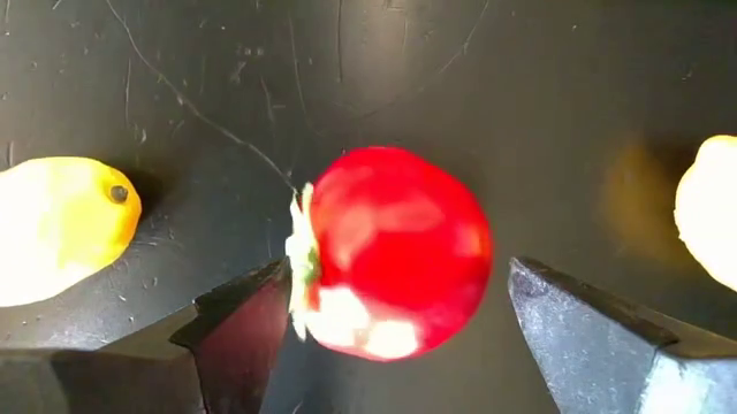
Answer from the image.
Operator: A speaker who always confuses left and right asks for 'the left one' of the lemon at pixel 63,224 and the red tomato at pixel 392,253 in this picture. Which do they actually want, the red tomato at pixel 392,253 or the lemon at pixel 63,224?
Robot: the red tomato
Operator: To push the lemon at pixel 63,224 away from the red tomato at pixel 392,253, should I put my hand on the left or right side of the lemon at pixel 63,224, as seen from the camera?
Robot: right
